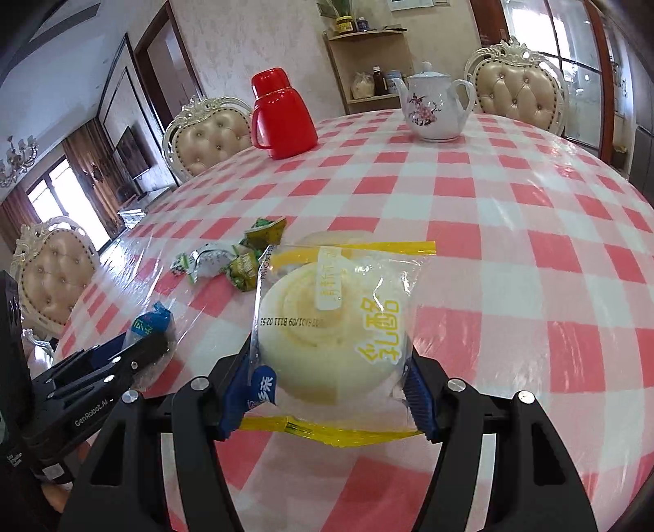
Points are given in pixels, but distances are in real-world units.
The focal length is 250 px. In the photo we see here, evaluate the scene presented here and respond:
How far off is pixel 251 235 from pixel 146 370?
0.17 meters

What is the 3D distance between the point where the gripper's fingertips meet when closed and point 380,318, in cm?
4.6

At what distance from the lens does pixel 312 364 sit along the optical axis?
85 mm

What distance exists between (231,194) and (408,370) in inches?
19.12

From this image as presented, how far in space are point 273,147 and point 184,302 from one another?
44.3cm

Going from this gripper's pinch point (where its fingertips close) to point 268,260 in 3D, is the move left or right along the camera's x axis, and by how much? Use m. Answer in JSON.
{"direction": "left", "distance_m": 0.030}

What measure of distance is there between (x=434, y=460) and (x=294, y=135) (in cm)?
61.1

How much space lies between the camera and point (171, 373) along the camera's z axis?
0.599 feet

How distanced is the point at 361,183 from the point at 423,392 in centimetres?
31.9

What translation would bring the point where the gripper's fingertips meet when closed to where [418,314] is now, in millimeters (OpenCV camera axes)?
(63, -6, 40)

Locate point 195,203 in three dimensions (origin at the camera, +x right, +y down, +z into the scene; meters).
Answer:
(-0.316, -0.164, 0.523)

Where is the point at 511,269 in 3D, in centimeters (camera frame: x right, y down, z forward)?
(15.3, -0.2, 16.9)

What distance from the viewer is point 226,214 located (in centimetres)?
40.1

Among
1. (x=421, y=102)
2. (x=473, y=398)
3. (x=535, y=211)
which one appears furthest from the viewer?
(x=421, y=102)

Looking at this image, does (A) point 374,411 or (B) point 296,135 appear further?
(B) point 296,135

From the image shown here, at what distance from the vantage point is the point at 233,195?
463mm

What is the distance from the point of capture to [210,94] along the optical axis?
126.5 cm

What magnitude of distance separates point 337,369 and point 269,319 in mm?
35

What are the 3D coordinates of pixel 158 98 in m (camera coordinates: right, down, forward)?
(-1.673, -1.705, 1.601)

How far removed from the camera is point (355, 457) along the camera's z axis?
111 mm

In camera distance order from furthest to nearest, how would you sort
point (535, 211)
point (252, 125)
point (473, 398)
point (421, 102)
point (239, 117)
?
point (239, 117) → point (252, 125) → point (421, 102) → point (535, 211) → point (473, 398)

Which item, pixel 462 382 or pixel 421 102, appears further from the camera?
pixel 421 102

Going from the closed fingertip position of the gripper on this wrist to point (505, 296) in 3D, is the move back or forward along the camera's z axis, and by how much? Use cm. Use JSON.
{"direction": "forward", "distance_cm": 2.6}

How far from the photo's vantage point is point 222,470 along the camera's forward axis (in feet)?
0.38

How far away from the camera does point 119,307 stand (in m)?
0.29

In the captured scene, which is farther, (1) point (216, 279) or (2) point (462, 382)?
(1) point (216, 279)

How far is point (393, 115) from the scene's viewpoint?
2.202 feet
